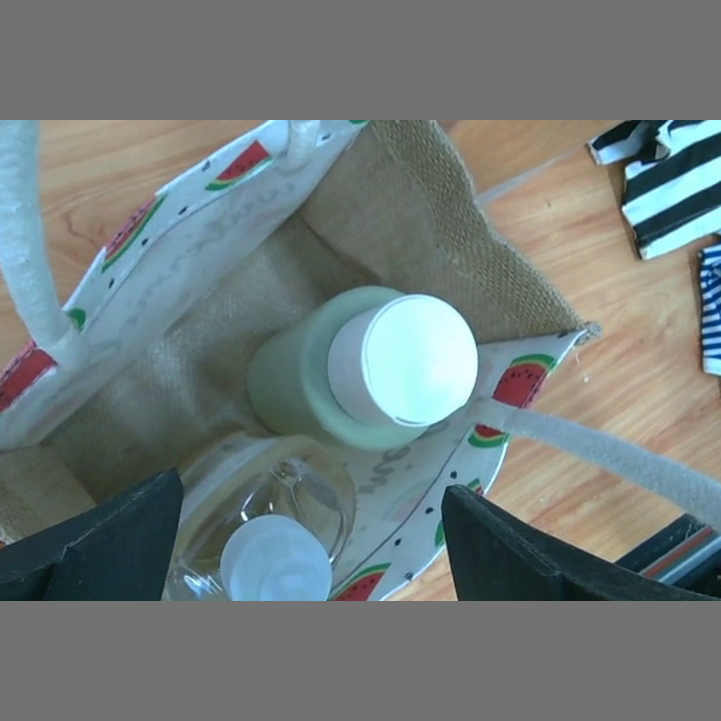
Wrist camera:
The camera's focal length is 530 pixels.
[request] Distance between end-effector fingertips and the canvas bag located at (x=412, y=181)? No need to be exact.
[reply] 143 mm
